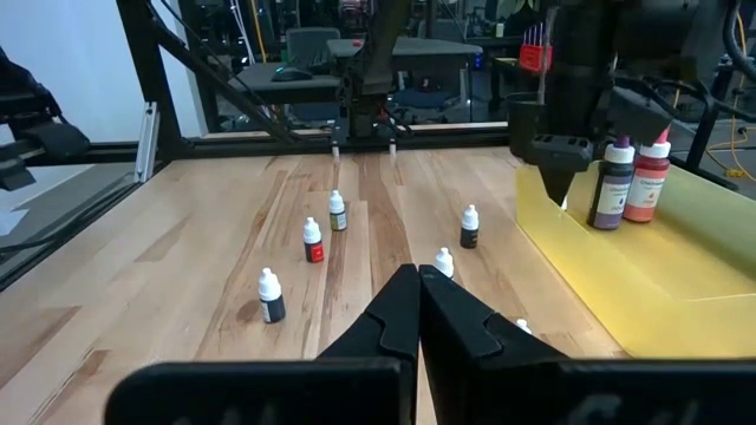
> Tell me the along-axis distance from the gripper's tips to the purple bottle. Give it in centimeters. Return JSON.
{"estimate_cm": 31.6}
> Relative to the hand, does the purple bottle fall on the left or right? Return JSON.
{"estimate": "right"}
